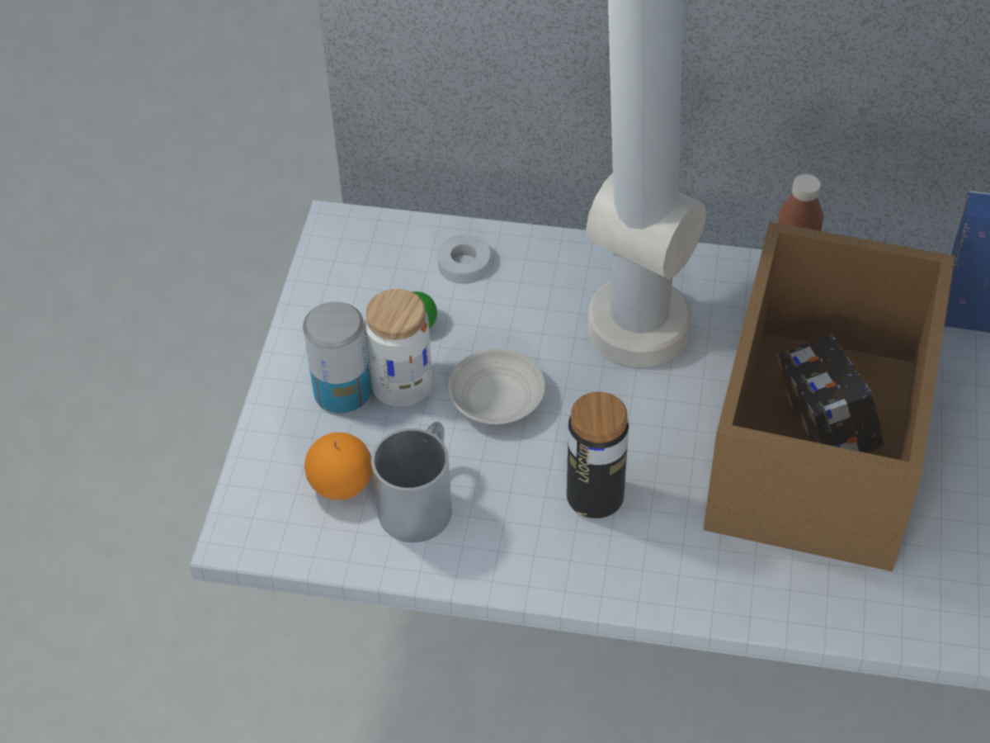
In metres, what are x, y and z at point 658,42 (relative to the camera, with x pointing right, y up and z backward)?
(0.152, 0.306, -1.574)

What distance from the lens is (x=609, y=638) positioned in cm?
245.0

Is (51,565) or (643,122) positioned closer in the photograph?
(643,122)

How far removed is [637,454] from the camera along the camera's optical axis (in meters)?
1.862

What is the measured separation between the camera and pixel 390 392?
6.188 ft

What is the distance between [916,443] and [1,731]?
4.553 ft

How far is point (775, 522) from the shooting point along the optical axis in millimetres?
1752

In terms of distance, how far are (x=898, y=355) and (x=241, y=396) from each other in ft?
3.924

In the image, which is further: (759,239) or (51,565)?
(51,565)

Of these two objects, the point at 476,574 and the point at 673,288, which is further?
the point at 673,288

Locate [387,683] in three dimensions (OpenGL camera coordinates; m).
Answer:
(-0.153, -0.444, -2.410)

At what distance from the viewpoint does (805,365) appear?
5.994 feet

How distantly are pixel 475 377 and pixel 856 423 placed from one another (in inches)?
17.00

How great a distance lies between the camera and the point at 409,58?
2.117 meters

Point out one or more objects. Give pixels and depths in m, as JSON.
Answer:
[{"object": "bowl", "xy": [496, 386], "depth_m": 1.922}, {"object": "can", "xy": [337, 357], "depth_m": 1.826}]

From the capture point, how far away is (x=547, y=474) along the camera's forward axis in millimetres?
1847

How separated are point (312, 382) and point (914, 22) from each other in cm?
80.3

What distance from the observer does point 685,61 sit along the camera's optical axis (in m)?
2.046
